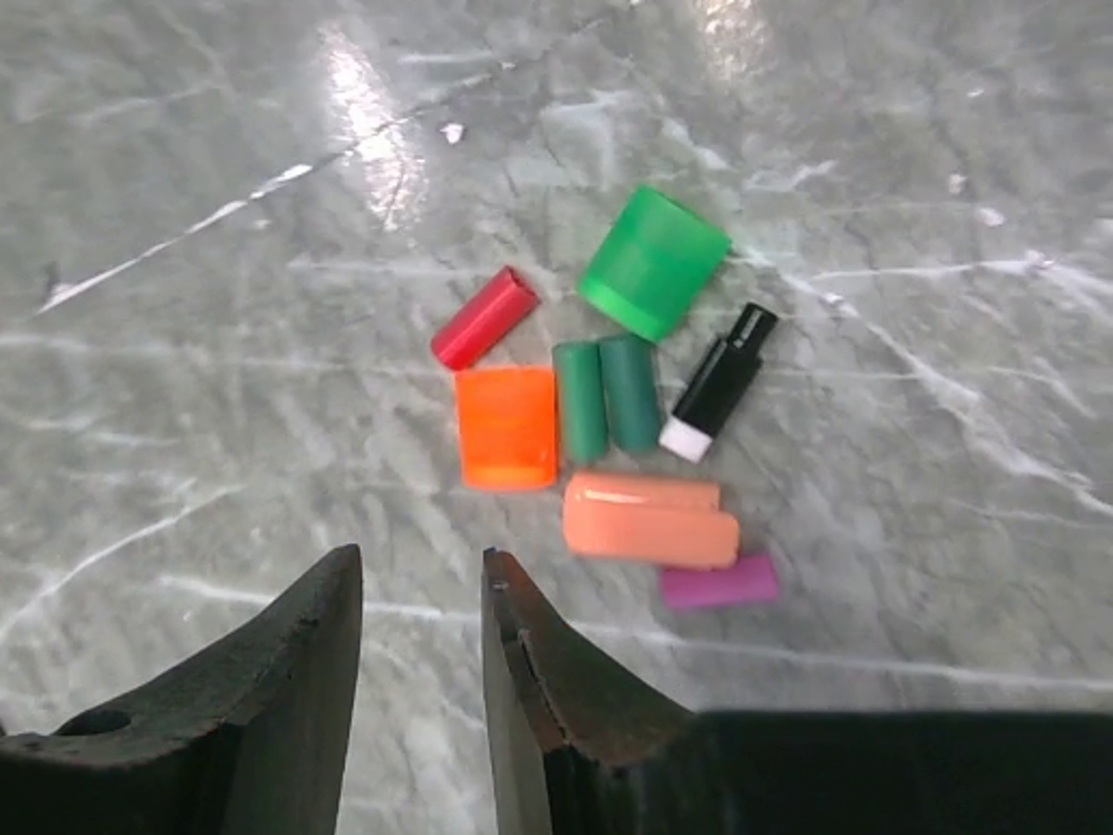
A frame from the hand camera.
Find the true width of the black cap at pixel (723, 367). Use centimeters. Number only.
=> 1.3
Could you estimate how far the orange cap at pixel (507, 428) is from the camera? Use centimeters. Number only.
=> 22.8
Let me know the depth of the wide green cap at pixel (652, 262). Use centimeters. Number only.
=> 20.4
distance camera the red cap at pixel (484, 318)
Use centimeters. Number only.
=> 22.4
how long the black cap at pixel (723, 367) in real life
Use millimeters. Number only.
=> 41
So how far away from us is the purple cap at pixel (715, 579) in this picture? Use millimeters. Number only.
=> 225
